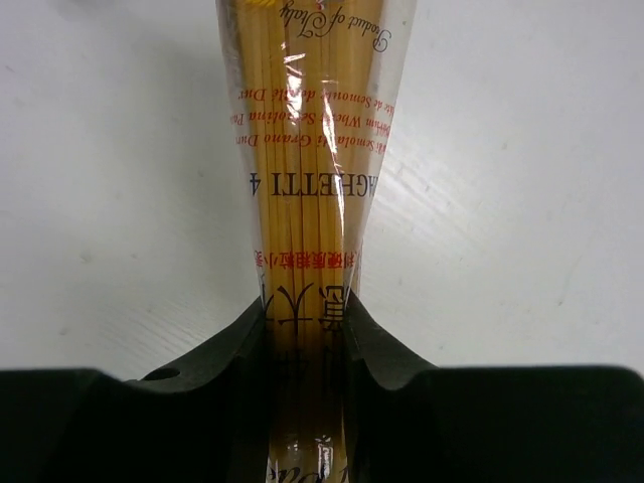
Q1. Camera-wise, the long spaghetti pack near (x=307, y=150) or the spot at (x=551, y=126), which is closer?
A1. Pretty sure it's the long spaghetti pack near (x=307, y=150).

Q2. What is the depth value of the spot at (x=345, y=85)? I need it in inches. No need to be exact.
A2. 4 inches, roughly.

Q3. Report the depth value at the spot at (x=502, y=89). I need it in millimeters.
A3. It's roughly 275 millimeters from the lens.

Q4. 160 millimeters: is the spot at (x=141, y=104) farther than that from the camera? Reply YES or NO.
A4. YES

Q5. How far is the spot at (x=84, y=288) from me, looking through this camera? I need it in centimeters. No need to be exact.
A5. I'd say 24 centimeters.

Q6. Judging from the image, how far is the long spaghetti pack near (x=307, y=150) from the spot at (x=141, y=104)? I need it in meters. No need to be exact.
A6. It's about 0.19 meters.

